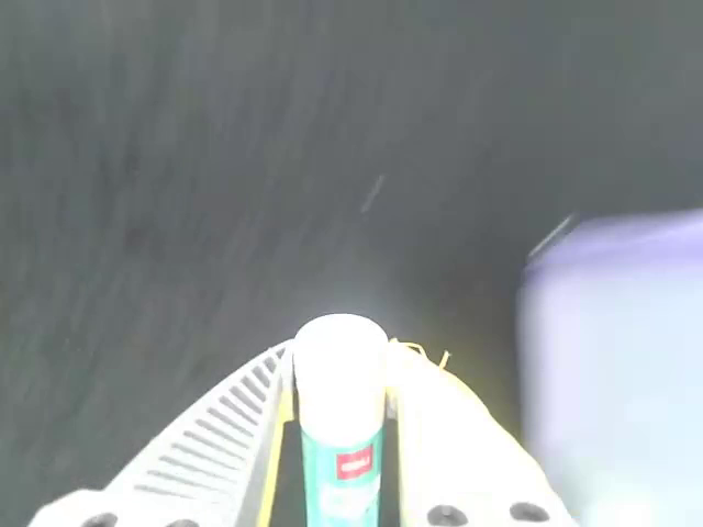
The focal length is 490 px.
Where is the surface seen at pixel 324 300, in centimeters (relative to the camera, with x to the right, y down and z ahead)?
(-1.4, 1.7, 25.3)

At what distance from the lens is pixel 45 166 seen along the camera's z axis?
0.234m

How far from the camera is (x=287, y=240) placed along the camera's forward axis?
9.82 inches

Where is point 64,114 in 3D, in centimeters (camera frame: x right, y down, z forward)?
(-13.6, -7.2, 23.6)

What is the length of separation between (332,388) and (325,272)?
0.141m

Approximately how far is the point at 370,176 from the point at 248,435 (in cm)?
18.2

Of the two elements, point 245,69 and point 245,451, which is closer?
point 245,451

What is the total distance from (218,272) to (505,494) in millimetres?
190

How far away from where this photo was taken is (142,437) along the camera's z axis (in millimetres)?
233

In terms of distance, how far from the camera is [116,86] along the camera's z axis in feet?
0.787

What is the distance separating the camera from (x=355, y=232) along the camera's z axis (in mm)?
256

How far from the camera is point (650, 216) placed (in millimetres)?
282

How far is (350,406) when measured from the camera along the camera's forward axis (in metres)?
0.118

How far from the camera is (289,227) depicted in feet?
0.819

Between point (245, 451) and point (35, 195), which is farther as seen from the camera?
point (35, 195)

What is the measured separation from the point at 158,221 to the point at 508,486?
0.207 meters
